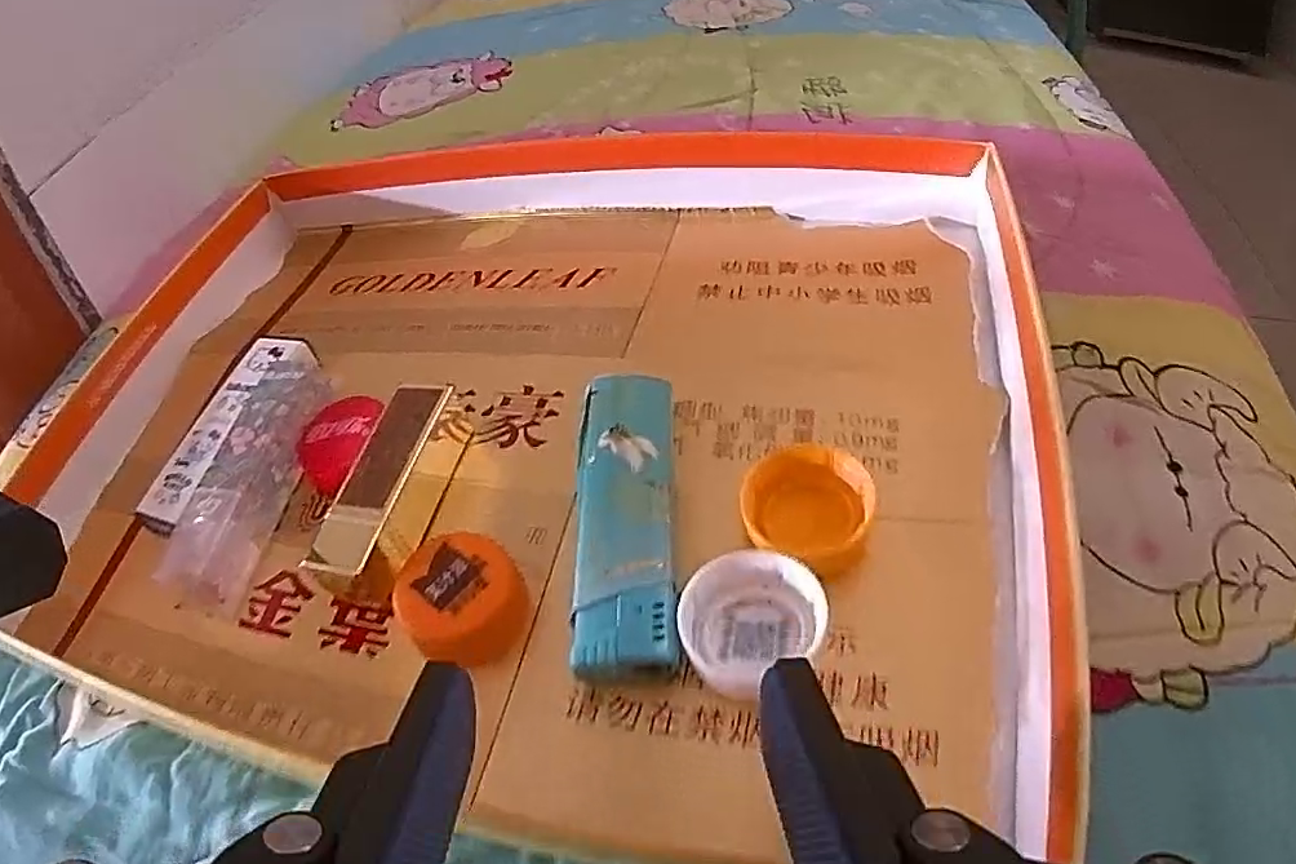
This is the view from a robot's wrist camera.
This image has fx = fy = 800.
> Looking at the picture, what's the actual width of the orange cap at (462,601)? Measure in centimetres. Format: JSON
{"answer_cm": 2.9}
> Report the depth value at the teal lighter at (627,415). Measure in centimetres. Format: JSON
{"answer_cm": 19.6}
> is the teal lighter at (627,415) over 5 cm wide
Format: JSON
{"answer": false}
